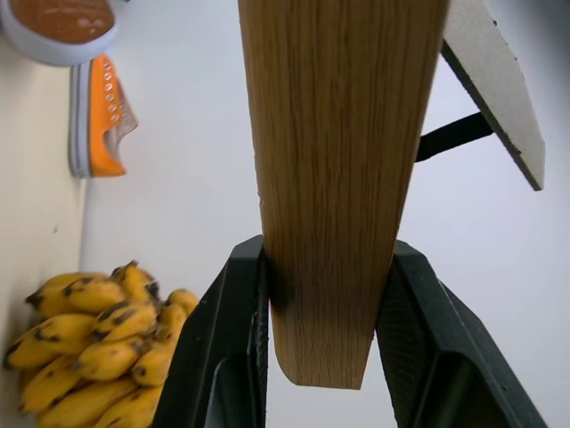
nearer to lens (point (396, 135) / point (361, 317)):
Point (396, 135)
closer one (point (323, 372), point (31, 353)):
Point (323, 372)
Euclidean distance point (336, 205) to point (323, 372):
64mm
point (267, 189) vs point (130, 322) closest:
Point (267, 189)
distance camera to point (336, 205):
67mm
